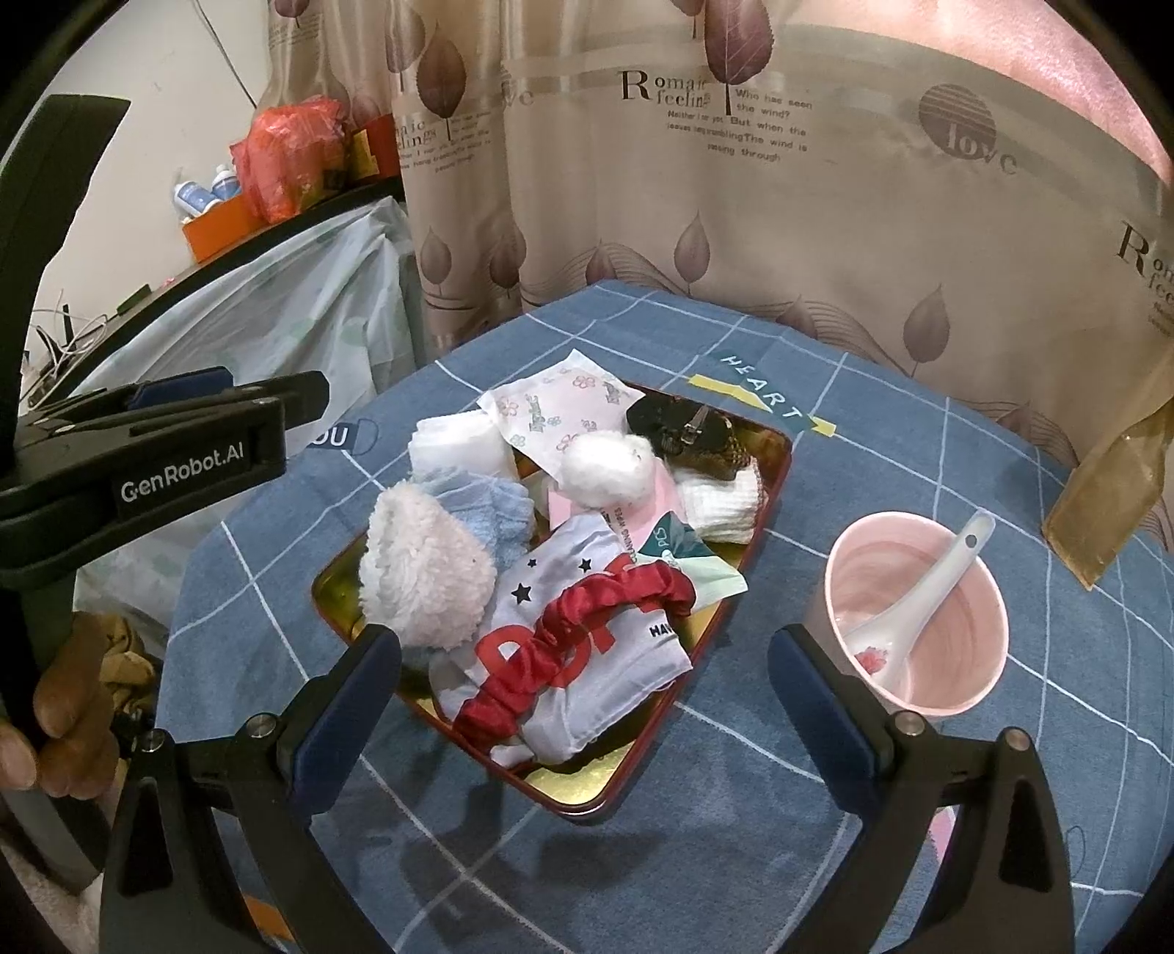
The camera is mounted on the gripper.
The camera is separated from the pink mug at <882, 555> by 17.5 cm.
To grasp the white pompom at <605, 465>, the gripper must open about 4.0 cm.
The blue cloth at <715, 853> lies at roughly 14.2 cm from the camera.
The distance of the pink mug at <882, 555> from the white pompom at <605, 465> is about 13.6 cm.
